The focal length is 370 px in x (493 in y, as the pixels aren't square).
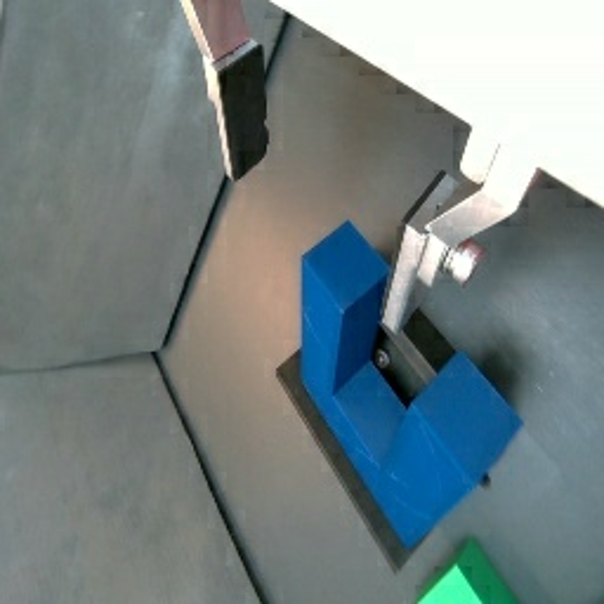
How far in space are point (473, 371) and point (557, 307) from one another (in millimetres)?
79

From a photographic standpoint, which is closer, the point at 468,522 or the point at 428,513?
the point at 428,513

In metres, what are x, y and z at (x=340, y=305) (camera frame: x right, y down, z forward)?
(0.020, 0.001, 0.160)

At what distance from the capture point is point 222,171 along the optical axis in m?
0.335

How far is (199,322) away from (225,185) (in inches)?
4.19

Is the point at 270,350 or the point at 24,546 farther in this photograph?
the point at 24,546

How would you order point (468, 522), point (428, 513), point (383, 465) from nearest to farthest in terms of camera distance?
point (428, 513) < point (383, 465) < point (468, 522)

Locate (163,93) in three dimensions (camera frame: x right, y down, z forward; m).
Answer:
(-0.113, -0.134, 0.314)

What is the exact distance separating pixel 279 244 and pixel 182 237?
0.363 feet

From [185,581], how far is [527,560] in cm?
26.9

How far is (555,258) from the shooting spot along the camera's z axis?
18.8 cm

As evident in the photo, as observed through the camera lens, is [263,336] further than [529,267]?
Yes

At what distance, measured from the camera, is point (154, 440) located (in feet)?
1.243

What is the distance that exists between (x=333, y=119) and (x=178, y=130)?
0.469ft

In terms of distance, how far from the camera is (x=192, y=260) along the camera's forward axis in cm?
37.9

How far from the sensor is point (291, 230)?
0.977ft

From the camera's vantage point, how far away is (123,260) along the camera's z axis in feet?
1.215

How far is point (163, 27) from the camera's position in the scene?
0.297 metres

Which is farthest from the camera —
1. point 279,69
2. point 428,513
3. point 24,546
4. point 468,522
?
point 24,546

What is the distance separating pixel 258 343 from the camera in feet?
1.057

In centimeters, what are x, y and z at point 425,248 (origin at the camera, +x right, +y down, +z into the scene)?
(4.0, -1.2, 11.3)

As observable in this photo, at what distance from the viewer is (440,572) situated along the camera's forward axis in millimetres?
214

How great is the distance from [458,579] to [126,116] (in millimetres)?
355
